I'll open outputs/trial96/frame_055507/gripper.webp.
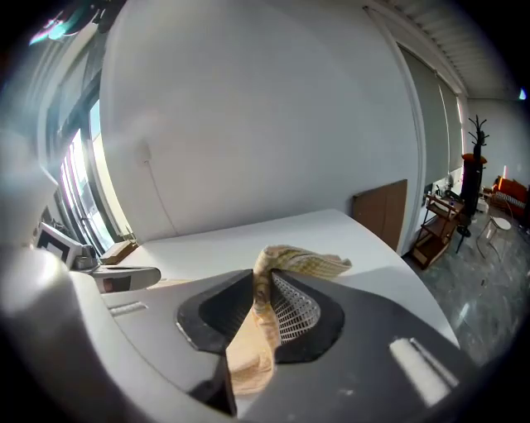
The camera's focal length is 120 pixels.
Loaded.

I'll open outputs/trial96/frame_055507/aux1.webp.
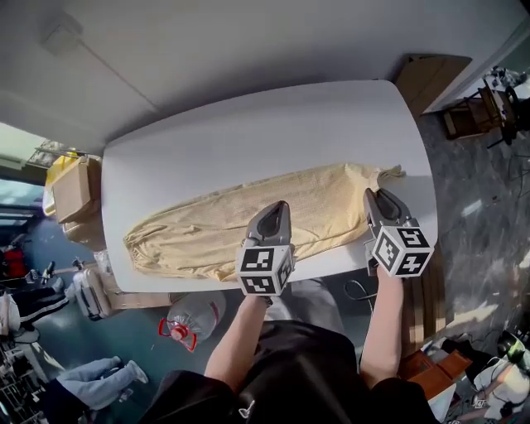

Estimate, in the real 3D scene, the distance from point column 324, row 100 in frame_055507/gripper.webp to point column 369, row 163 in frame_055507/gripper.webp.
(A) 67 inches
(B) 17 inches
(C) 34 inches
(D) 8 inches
B
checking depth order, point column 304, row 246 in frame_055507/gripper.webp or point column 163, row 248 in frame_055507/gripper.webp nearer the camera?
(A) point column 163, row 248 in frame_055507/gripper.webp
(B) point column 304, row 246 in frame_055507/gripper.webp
B
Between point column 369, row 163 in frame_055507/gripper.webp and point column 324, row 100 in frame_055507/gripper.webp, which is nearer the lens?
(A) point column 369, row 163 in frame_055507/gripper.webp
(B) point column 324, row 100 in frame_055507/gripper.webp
B
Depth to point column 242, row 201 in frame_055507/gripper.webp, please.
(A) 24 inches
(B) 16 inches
A
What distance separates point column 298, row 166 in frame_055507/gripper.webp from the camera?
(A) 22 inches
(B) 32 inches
A
